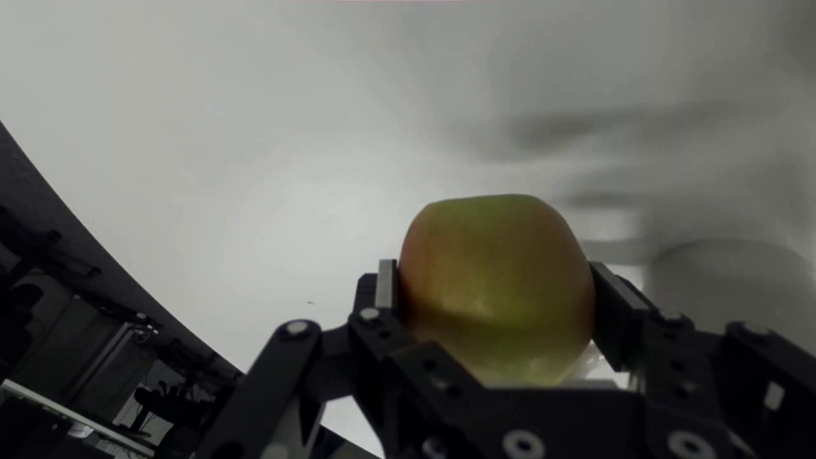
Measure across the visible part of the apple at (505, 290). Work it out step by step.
True size ≈ 6.3 cm
Opposite edges: (400, 290), (594, 290)
Apparent size = 594 - 400 = 194 px
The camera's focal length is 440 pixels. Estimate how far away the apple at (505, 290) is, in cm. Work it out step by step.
Depth = focal length · true size / apparent size = 440 · 6.3 / 194 = 14.3 cm
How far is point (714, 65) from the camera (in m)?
0.138
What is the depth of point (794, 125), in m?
0.143
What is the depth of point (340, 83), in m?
0.187
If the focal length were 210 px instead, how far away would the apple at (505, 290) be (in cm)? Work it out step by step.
Depth = focal length · true size / apparent size = 210 · 6.3 / 194 = 6.8 cm
